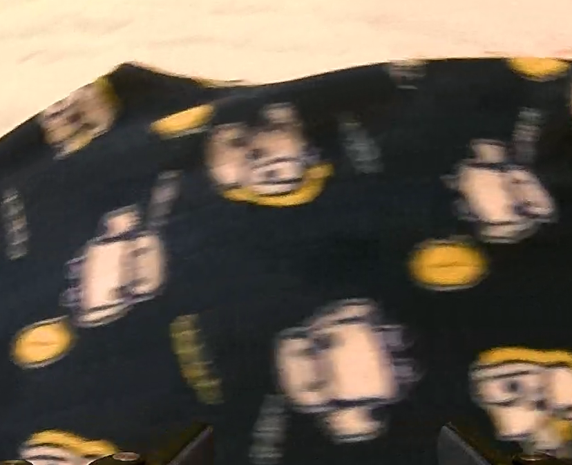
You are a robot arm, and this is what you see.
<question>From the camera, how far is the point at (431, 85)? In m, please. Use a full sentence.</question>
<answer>From where the picture was taken, the point at (431, 85) is about 0.253 metres away.</answer>
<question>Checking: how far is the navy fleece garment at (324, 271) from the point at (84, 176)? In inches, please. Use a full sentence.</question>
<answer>Measured in 3D, the distance from the navy fleece garment at (324, 271) to the point at (84, 176) is 5.6 inches.</answer>
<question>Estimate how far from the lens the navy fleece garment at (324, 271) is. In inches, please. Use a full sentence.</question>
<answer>From the lens, the navy fleece garment at (324, 271) is about 8.8 inches away.</answer>
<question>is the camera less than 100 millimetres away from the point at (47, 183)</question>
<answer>Nope</answer>
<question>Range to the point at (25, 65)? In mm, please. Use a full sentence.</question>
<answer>The range from the camera to the point at (25, 65) is 411 millimetres.</answer>
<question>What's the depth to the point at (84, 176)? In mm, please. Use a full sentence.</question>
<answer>Seen from the camera, the point at (84, 176) lies at a depth of 268 millimetres.</answer>
